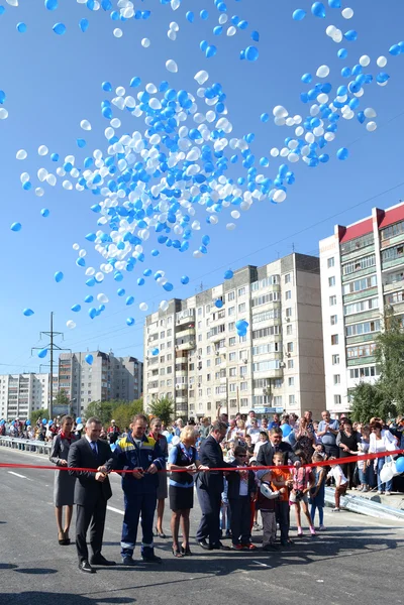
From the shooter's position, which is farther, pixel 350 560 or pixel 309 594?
pixel 350 560

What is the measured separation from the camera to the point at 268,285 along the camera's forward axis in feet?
252

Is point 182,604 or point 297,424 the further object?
point 297,424

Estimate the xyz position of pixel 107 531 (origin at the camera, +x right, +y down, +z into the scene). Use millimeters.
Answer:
(-1576, 3834, 10164)

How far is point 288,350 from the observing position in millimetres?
72812

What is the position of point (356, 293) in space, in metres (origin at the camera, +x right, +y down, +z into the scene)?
(16.02, -0.89, 63.34)

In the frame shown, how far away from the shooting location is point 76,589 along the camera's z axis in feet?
21.5

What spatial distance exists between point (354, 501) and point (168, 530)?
4.69m

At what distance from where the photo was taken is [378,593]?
640cm

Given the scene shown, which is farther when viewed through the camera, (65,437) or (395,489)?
(395,489)

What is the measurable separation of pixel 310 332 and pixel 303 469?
63.2 metres

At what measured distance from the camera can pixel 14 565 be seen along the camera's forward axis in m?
7.62

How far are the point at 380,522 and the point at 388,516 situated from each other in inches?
23.8

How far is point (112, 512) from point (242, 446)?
3.92 metres

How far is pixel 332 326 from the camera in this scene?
6662 centimetres

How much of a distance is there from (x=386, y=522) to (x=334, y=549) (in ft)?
10.1

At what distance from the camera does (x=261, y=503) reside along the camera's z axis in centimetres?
940

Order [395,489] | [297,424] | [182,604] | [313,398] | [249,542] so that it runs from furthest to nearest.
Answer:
[313,398], [297,424], [395,489], [249,542], [182,604]

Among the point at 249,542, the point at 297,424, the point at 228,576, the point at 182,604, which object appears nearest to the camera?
the point at 182,604

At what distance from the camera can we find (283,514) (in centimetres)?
941

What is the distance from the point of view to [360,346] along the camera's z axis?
6231 centimetres

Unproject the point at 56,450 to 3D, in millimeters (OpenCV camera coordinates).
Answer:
(-2357, 2389, 9836)

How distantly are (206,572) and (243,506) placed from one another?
6.53ft
